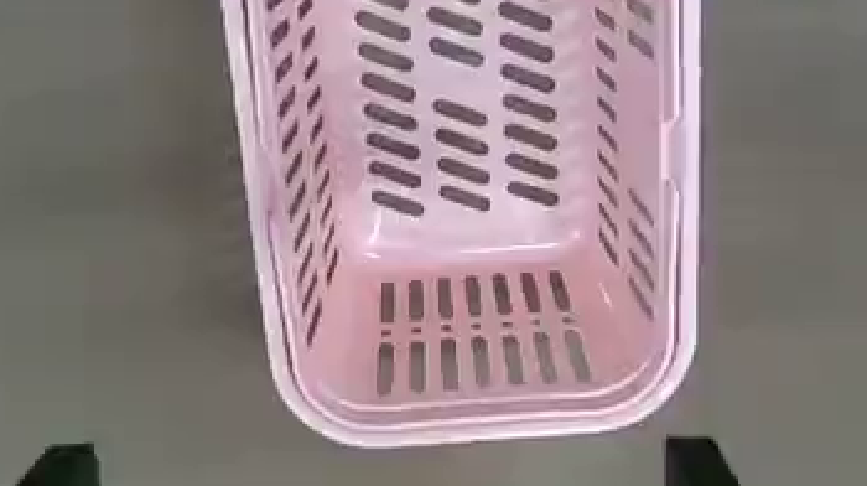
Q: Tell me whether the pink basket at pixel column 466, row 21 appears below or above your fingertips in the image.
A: above
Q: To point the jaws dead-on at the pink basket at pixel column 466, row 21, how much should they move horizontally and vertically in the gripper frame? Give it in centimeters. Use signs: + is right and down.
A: 2.0, -6.0
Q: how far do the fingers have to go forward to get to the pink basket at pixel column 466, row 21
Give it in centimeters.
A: 41.0
